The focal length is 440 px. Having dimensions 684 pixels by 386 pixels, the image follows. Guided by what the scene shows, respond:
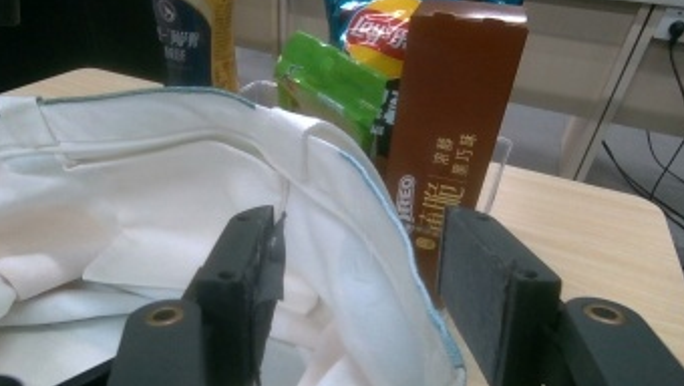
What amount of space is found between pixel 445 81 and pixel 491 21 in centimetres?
3.3

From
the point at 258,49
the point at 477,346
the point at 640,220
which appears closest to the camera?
the point at 477,346

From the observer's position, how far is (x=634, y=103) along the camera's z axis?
1.399 meters

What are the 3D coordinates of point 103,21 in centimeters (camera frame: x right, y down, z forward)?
(-78.7, -56.7, 141.8)

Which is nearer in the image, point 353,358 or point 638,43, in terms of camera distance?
point 353,358

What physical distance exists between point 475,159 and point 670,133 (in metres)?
1.505

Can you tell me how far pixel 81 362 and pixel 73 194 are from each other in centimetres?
11.0

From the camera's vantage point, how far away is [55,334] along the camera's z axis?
0.260 metres

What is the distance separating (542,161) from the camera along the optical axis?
6.243 feet

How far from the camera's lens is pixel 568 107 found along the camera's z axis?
1491mm

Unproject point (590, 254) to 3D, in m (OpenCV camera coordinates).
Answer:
(0.209, 0.052, 0.378)

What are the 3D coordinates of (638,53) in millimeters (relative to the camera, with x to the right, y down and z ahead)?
(859, -405, 1326)

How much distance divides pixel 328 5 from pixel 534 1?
1.273 metres

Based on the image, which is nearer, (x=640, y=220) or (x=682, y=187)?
(x=640, y=220)

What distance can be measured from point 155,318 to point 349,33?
0.274 metres

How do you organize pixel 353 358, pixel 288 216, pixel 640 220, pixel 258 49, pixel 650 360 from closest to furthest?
pixel 650 360, pixel 353 358, pixel 288 216, pixel 640 220, pixel 258 49

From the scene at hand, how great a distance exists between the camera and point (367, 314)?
0.546 ft

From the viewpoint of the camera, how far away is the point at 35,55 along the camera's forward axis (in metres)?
1.307

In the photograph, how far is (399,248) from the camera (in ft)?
0.446

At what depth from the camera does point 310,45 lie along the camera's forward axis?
0.292m

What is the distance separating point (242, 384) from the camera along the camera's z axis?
73 millimetres

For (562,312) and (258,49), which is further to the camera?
(258,49)

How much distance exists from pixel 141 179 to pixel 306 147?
15.1cm
